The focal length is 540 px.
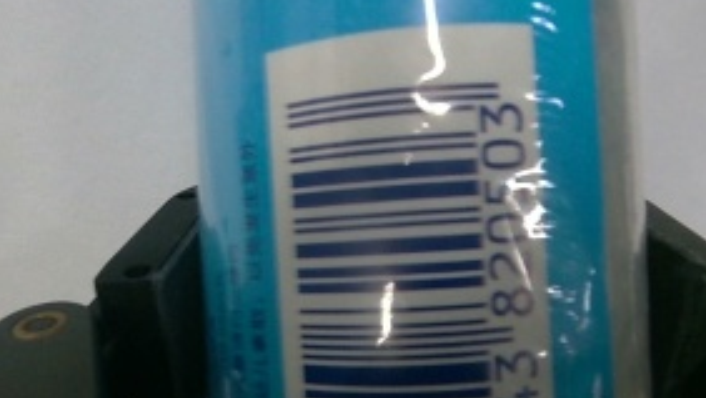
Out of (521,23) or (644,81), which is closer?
(521,23)

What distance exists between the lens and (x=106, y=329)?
7.5 centimetres

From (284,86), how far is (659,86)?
0.279ft

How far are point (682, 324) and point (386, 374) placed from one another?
4.4 centimetres

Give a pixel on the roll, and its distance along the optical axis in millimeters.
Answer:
[406,234], 62 millimeters

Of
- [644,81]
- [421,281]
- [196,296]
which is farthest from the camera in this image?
[644,81]

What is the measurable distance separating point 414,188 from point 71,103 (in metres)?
0.070

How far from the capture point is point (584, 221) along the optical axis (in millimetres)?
65

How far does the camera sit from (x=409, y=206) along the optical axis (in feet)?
0.206

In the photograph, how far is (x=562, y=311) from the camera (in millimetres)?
63

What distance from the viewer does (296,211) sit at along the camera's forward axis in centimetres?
6.7

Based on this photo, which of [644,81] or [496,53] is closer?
[496,53]

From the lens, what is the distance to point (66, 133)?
9.9 cm

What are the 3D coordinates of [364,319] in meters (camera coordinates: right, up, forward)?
(0.001, -0.014, 0.063)

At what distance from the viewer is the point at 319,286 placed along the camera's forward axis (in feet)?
0.213

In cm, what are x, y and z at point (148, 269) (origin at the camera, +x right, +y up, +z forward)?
(-2.8, -1.0, 7.5)

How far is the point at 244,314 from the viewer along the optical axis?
70mm
